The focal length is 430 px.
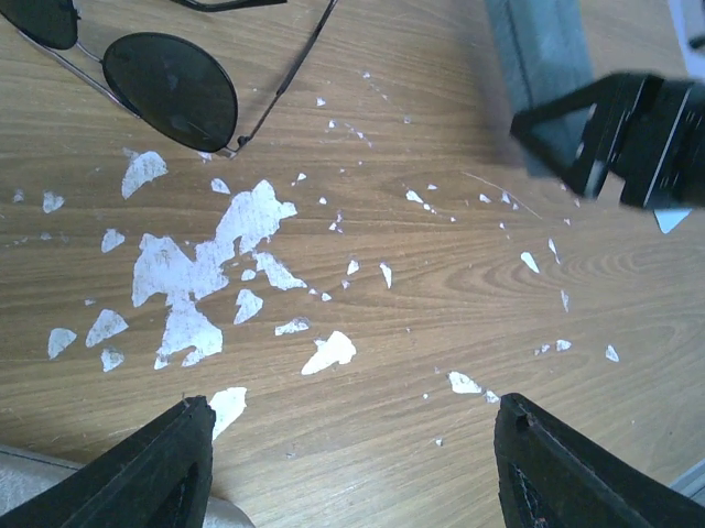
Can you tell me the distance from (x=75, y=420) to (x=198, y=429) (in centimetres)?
11.8

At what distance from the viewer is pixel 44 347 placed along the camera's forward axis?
17.1 cm

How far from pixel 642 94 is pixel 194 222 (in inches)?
9.27

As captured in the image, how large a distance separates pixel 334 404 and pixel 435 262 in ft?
0.373

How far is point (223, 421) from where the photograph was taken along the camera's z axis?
20.0 centimetres

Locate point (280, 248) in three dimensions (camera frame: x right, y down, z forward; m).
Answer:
(-0.037, -0.011, 0.230)

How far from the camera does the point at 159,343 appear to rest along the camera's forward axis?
19.2 centimetres

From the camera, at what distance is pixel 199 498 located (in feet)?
0.287

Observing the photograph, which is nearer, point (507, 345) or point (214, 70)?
point (214, 70)

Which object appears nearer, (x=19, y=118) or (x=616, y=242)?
(x=19, y=118)

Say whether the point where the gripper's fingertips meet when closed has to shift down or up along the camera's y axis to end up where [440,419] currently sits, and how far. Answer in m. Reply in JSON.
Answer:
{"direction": "down", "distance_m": 0.058}

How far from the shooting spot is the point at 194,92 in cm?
18.6

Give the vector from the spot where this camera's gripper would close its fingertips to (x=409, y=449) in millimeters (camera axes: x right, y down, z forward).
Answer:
(33, 70, 152)

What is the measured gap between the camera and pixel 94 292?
183 mm

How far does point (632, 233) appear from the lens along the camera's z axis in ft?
1.384

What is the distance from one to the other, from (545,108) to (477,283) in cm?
12.0

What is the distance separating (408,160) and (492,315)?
122 mm

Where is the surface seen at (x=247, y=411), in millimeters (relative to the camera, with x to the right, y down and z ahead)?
(-49, 69, 206)

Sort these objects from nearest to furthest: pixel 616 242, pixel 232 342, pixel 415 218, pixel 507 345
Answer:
pixel 232 342 < pixel 415 218 < pixel 507 345 < pixel 616 242

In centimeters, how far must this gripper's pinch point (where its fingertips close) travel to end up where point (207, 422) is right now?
3.3

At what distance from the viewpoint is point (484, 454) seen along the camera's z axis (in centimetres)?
27.4

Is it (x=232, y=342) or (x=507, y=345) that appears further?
(x=507, y=345)

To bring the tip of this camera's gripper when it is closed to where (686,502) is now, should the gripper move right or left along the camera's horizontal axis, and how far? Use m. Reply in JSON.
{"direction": "right", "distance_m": 0.041}

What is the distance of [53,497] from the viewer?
0.056 m

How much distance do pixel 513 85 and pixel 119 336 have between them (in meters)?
0.277

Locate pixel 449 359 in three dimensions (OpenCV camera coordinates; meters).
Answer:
(0.063, 0.058, 0.275)

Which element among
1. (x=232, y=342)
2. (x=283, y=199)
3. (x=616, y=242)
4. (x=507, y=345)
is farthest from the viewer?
(x=616, y=242)
